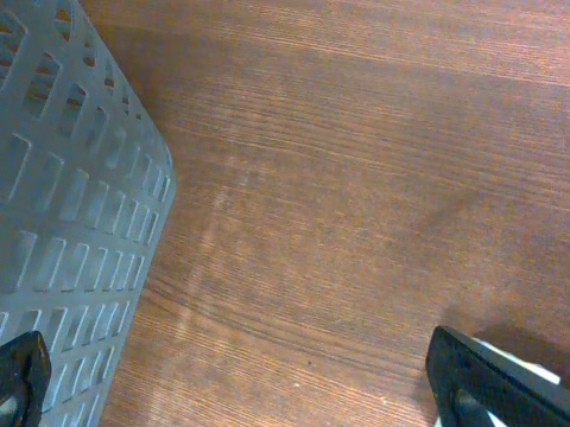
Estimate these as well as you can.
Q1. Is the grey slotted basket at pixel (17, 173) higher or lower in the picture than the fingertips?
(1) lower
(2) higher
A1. 2

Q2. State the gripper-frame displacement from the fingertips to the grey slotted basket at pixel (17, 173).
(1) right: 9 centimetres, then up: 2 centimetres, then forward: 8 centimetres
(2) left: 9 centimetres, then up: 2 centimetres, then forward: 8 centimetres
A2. 2

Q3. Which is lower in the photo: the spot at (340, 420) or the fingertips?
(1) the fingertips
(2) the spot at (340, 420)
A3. 2

